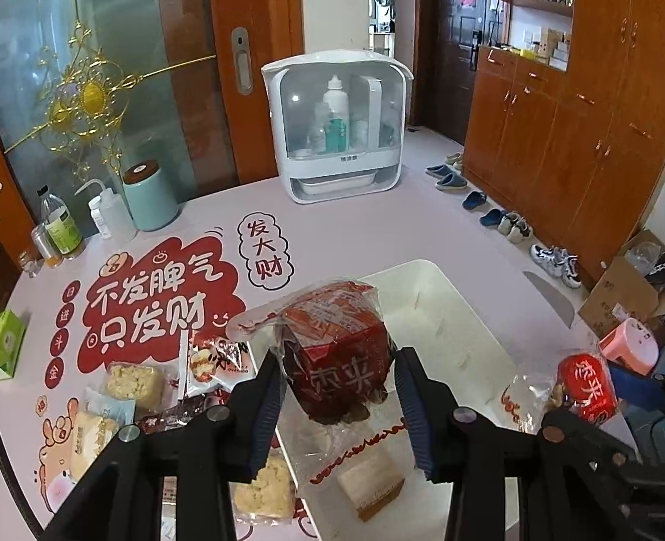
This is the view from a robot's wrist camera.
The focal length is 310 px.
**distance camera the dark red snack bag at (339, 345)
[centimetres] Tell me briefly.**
Roughly 9.7 cm from the viewpoint.

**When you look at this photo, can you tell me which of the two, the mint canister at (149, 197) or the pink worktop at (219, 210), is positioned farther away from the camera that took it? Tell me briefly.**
The pink worktop, I'd say.

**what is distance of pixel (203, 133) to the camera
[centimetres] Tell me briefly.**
62.6 cm from the camera.

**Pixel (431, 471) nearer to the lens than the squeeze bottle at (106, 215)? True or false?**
True

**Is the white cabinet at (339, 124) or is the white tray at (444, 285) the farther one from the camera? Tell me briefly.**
the white cabinet

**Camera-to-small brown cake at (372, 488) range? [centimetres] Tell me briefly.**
Approximately 25.1 cm.

